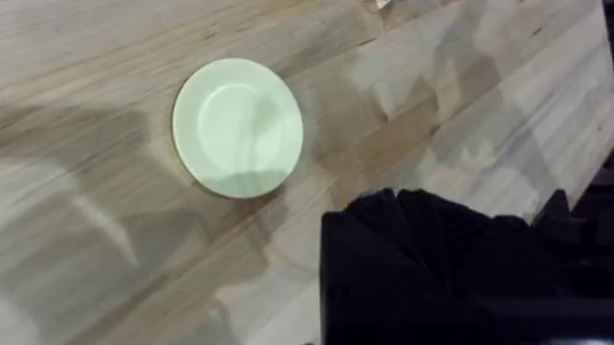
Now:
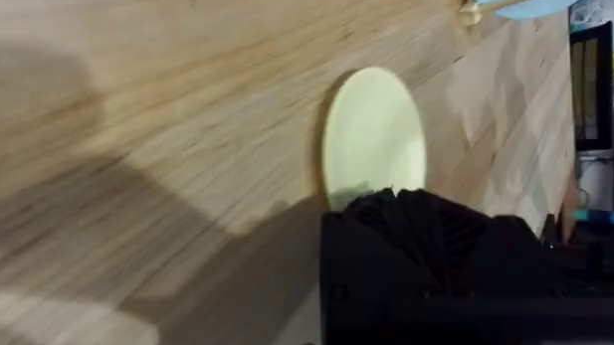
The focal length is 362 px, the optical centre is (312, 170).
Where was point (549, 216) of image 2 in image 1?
[559, 191]
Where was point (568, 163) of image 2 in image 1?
[606, 136]
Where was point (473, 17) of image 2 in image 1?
[376, 3]
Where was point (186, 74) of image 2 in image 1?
[54, 75]
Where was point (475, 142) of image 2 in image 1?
[398, 115]
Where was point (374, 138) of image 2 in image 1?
[238, 112]
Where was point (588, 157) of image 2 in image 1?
out of view
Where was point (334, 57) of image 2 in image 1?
[193, 54]
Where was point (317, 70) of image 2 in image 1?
[174, 65]
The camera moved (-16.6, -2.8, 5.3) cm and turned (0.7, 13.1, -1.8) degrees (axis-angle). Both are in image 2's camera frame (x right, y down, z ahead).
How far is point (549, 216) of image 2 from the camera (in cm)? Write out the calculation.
Same point in image 1: (559, 191)
Lens distortion: small
Corrected for the turn = (559, 191) rotated by (-0.7, -13.1, 1.8) degrees = (452, 198)
Parallax in x = 452 - 549 = -97 px
Pixels from centre = 452 - 312 = 140 px
Depth = (focal length * move right - pixels from centre * move ahead) / parallax = (362 * (-16.6) - 140 * 5.3) / (-97) = (-6009.2 - 742) / (-97) = -6751.2 / (-97) = 69.6 cm
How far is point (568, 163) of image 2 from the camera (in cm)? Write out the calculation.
Same point in image 1: (606, 136)
Lens distortion: small
Corrected for the turn = (606, 136) rotated by (-0.7, -13.1, 1.8) degrees = (489, 152)
Parallax in x = 489 - 568 = -79 px
Pixels from centre = 489 - 312 = 177 px
Depth = (focal length * move right - pixels from centre * move ahead) / parallax = (362 * (-16.6) - 177 * 5.3) / (-79) = (-6009.2 - 938.1) / (-79) = -6947.3 / (-79) = 87.9 cm
